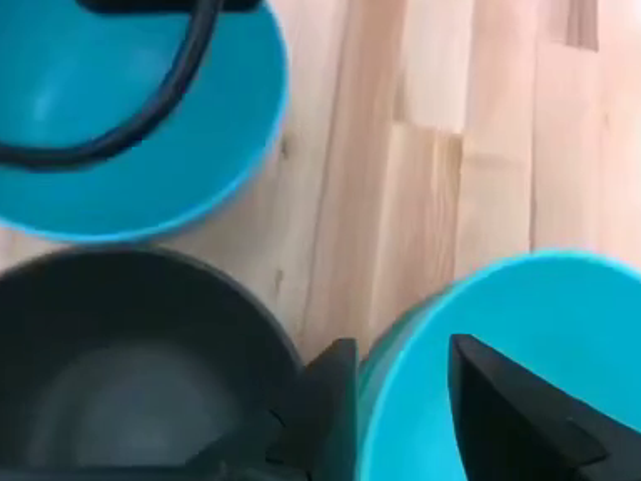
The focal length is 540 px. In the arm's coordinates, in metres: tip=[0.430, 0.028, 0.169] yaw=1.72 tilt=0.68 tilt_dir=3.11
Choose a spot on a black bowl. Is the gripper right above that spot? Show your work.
Black bowl: at (109, 354)
Where the gripper would land: (321, 411)
Gap right in the picture ≈ -0.097 m
Gap up in the picture ≈ 0.022 m
Picture right, in the arm's axes = (cos(yaw), sin(yaw)) = (cos(1.72), sin(1.72)) = (-0.149, 0.989)
Picture up, in the arm's axes = (-sin(yaw), cos(yaw)) = (-0.989, -0.149)
Move = gap right × picture right + gap up × picture up = -0.097 × (-0.149, 0.989) + 0.022 × (-0.989, -0.149) = (-0.007, -0.099) m
New position = tip + move = (0.430, 0.028) + (-0.007, -0.099) = (0.423, -0.071) m
Distance to move = √((-0.007)² + (-0.099)²) = 0.099 m
Lined up (within 0.02 m)? 0.099 ≥ 0.02, so no
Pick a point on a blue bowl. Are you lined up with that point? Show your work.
Blue bowl: at (35, 69)
Where the gripper would land: (321, 411)
Gap right in the picture ≈ -0.148 m
Gap up in the picture ≈ 0.160 m
Picture right, in the arm's axes = (cos(yaw), sin(yaw)) = (cos(1.72), sin(1.72)) = (-0.149, 0.989)
Picture up, in the arm's axes = (-sin(yaw), cos(yaw)) = (-0.989, -0.149)
Move = gap right × picture right + gap up × picture up = -0.148 × (-0.149, 0.989) + 0.160 × (-0.989, -0.149) = (-0.136, -0.170) m
New position = tip + move = (0.430, 0.028) + (-0.136, -0.170) = (0.294, -0.142) m
Distance to move = √((-0.136)² + (-0.170)²) = 0.218 m
Lined up (within 0.02 m)? 0.218 ≥ 0.02, so no
